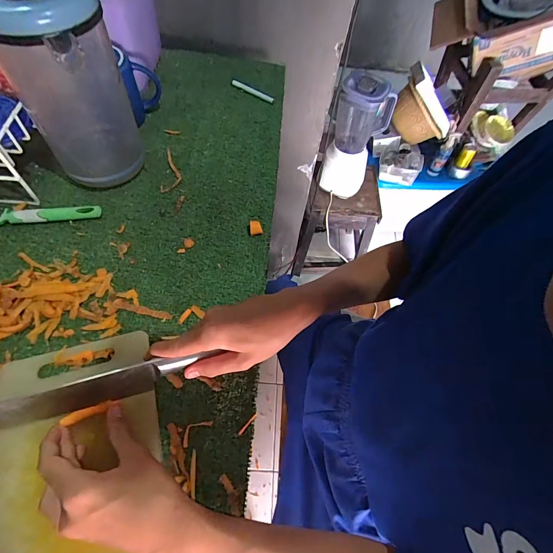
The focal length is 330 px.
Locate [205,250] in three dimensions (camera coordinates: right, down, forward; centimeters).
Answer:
(-9.5, -3.5, 44.3)

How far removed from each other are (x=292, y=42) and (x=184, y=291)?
0.971 metres

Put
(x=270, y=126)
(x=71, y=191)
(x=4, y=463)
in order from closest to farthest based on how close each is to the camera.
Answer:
(x=4, y=463)
(x=71, y=191)
(x=270, y=126)

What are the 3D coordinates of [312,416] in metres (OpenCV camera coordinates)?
(0.057, 0.222, 0.528)

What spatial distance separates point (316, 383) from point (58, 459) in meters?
0.367

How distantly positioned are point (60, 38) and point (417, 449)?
52.7cm

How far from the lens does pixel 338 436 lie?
1.593ft

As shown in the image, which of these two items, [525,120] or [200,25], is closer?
[200,25]

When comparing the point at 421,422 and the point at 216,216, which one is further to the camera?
the point at 216,216

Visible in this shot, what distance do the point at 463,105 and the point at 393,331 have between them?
128.8 cm

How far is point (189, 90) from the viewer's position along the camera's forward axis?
0.609 metres

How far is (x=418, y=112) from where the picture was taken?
1.278 meters

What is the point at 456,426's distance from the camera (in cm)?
33.6

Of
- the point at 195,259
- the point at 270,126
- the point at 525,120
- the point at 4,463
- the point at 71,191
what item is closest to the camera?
the point at 4,463

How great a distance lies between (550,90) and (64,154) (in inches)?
61.53

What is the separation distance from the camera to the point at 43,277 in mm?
397

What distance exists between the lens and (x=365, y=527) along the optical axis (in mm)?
441

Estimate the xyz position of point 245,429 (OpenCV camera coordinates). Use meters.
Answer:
(-0.031, 0.154, 0.333)

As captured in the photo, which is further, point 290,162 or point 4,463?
point 290,162

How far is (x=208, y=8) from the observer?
0.854m

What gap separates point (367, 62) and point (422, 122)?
59.22 inches

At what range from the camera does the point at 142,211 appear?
1.540ft

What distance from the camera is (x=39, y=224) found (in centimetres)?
44.5
